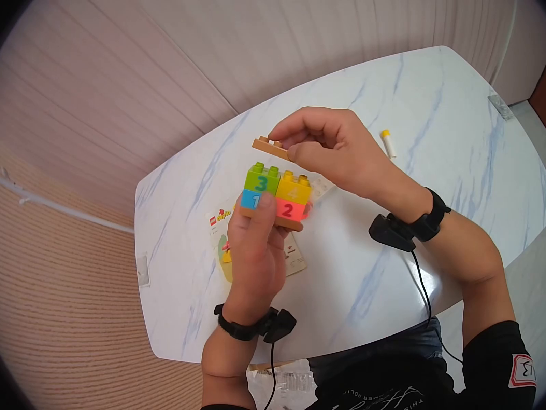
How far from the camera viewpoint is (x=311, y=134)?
0.231 meters

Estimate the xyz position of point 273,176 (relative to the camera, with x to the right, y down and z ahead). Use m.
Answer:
(0.000, -0.028, 0.203)

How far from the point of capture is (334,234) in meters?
0.356

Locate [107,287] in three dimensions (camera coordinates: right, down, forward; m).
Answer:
(-0.719, 0.355, 0.644)

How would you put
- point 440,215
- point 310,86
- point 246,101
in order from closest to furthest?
point 440,215 → point 310,86 → point 246,101

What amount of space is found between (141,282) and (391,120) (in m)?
0.789

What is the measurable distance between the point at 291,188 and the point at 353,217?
0.636ft

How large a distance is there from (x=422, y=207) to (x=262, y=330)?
24.9 cm

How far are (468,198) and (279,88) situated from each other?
1.744ft

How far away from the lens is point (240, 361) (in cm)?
27.1

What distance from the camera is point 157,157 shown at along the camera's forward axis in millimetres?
657

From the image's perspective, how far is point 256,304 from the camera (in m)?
0.225

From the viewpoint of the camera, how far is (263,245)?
199mm

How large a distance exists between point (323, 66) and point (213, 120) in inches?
13.85

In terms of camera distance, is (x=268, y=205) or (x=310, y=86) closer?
(x=268, y=205)

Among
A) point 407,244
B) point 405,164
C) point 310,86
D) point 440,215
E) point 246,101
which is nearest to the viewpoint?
point 440,215

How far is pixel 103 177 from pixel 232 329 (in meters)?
0.781

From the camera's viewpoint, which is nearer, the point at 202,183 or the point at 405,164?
the point at 405,164

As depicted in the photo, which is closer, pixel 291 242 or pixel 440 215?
pixel 440 215

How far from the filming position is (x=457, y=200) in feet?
0.892

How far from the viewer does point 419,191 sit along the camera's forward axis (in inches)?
6.86

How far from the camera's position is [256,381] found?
919 millimetres

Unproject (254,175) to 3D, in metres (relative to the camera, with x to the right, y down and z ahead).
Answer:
(-0.018, -0.028, 0.200)
